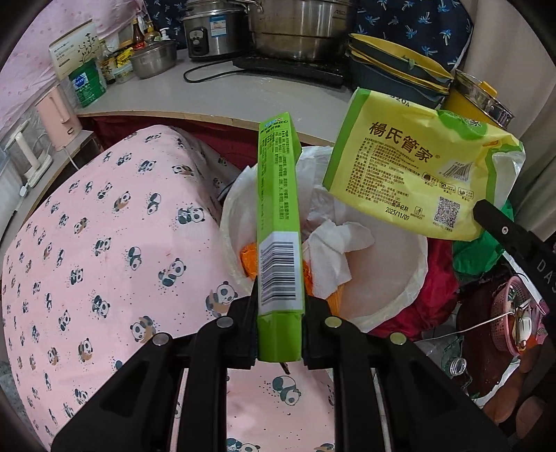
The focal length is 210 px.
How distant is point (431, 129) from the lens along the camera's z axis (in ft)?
0.35

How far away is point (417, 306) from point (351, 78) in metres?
0.70

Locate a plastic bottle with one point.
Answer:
[455,365]

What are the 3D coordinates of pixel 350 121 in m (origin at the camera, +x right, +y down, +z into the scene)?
(0.047, -0.067, 0.121)

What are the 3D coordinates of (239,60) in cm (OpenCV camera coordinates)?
(-9.7, -40.7, 40.7)

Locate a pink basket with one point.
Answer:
(514,313)

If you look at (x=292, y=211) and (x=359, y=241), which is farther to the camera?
(x=359, y=241)

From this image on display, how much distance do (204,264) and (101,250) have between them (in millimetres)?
175

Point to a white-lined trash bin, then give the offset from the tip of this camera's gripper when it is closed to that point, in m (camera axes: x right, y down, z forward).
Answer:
(382, 275), offset (0.157, 0.040, 0.158)

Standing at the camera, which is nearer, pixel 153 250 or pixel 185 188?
pixel 153 250

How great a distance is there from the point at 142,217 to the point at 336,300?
1.089 feet

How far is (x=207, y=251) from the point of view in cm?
22.3

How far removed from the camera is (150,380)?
0.139 feet

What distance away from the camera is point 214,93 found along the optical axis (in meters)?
0.38

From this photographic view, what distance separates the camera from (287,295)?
0.08 meters

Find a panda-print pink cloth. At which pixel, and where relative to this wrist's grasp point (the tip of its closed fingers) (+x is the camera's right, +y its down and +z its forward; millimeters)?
(104, 261), offset (-238, 14, 88)

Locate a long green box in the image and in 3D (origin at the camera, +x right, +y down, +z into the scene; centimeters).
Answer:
[278, 195], at (0.0, -1.4, 9.8)

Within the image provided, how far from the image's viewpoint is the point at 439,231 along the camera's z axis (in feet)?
0.43

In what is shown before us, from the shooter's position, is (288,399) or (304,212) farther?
(304,212)

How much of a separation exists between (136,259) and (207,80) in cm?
46.0

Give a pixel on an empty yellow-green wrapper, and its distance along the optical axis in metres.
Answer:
(410, 174), 0.135 metres

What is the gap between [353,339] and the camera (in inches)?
2.53

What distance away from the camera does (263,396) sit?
0.493 feet
